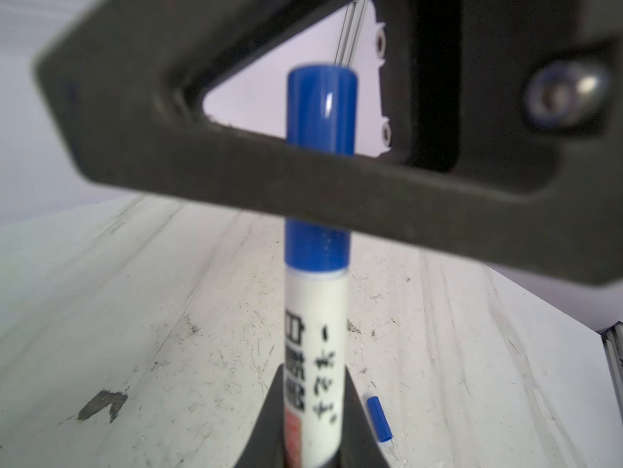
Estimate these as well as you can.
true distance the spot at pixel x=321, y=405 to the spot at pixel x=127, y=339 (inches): 11.4
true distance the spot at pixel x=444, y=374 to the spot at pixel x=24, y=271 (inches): 19.6
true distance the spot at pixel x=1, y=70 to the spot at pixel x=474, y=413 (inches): 24.1
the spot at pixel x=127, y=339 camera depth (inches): 10.5
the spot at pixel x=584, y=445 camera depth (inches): 11.9
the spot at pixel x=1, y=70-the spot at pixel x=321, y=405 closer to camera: spot at pixel x=321, y=405
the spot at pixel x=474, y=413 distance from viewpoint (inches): 11.8
